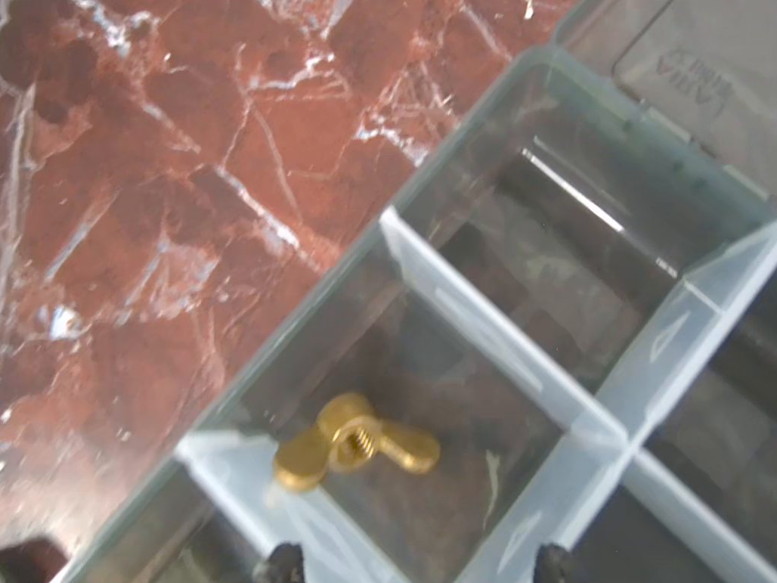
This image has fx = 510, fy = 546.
Prompt: Horizontal alignment with the brass wing nut requires moving which way, left or right?
Response: Left.

Prompt: The brass wing nut — how far ahead of the fingertips along the approach axis? No need to be exact. Say it as you would aloud.
Response: Five centimetres.

